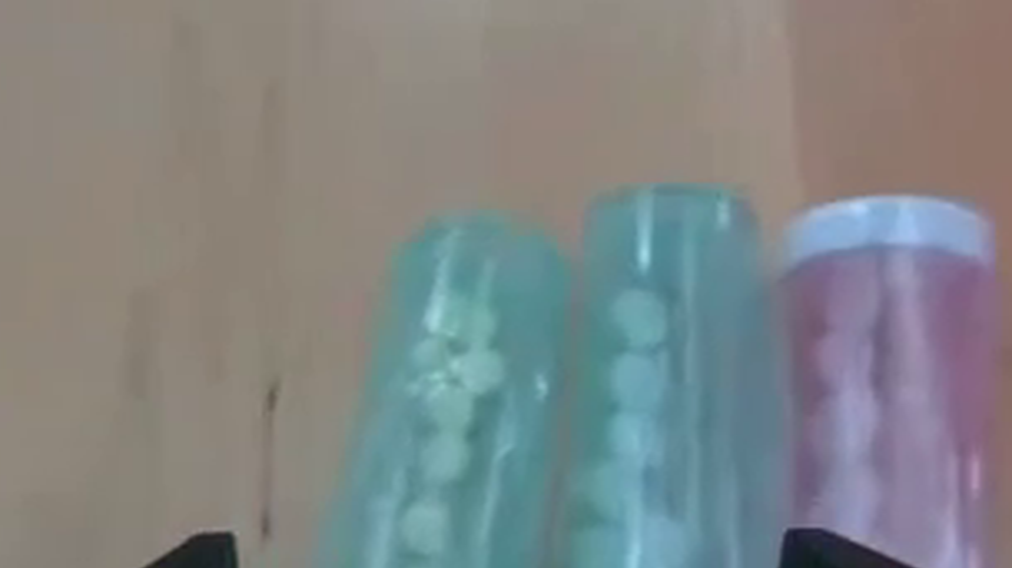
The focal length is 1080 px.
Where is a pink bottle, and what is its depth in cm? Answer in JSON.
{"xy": [884, 264], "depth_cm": 13.2}
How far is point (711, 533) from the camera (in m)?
0.12
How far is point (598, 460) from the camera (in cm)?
12.5
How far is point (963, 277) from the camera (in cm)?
12.9
